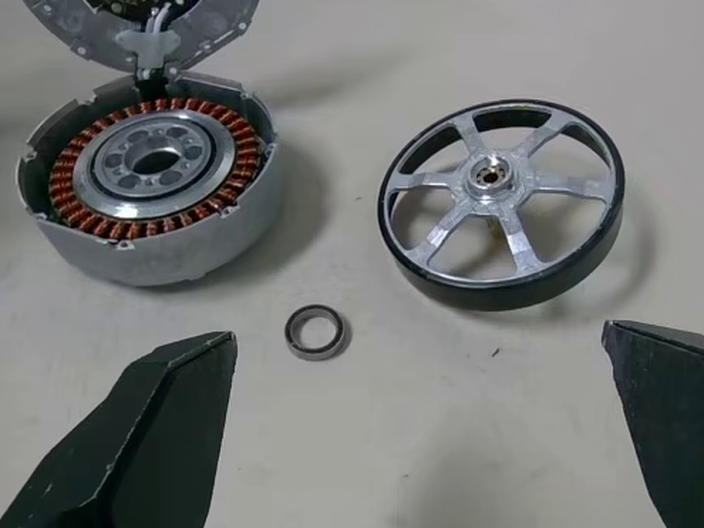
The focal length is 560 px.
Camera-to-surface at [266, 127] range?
21.5 cm
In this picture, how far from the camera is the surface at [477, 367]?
17.7 cm
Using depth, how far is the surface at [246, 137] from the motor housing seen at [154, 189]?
4.2 cm
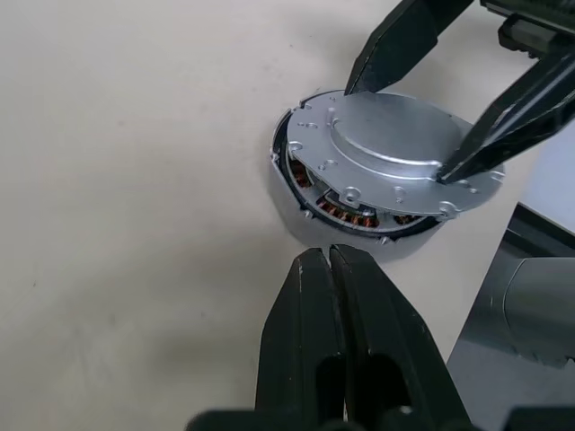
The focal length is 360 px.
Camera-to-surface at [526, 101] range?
11.8 cm
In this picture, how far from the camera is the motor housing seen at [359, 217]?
15.0 cm
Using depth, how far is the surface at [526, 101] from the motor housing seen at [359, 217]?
7.1 cm
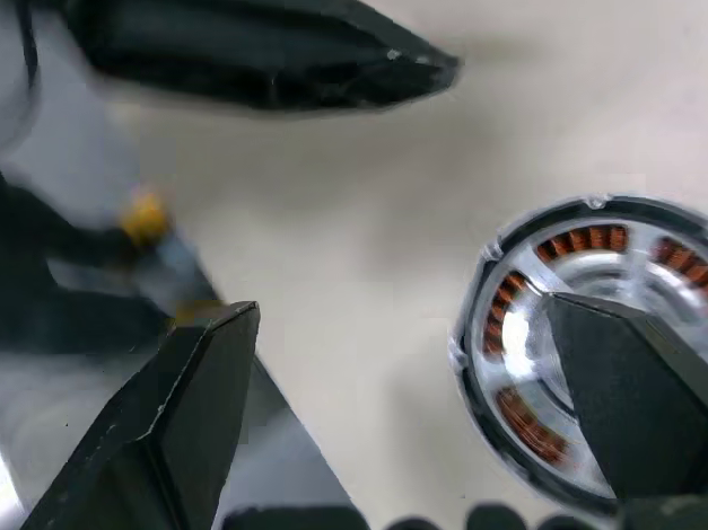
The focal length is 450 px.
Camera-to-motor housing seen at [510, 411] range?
11.9 cm
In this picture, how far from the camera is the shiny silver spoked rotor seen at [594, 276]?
12.5 cm
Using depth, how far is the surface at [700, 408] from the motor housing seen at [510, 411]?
6.2 cm
